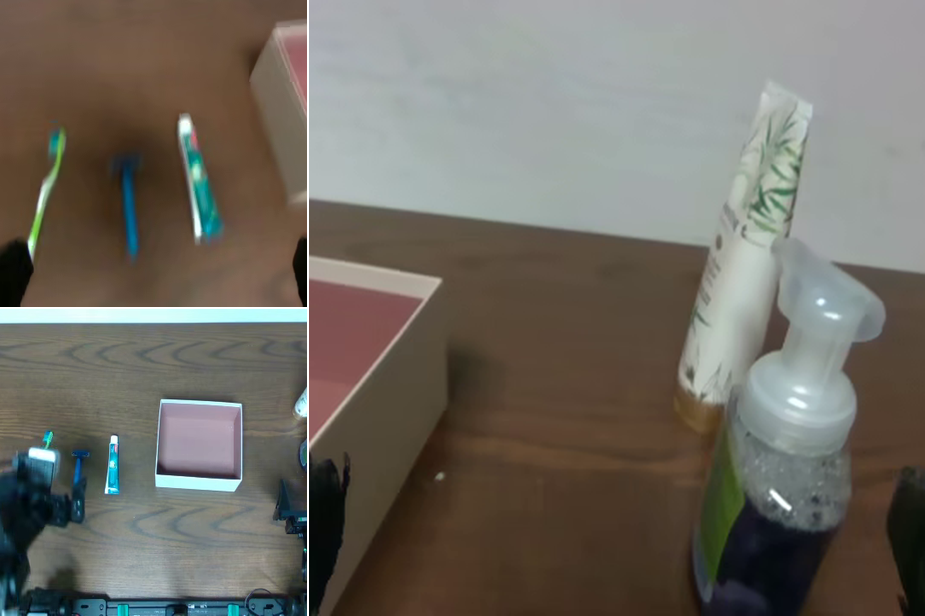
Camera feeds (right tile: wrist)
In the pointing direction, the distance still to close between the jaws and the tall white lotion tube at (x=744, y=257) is 20.7 cm.
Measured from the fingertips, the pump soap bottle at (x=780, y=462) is 11.5 cm away.
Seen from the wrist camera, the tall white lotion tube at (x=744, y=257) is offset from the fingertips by 6.8 cm to the right.
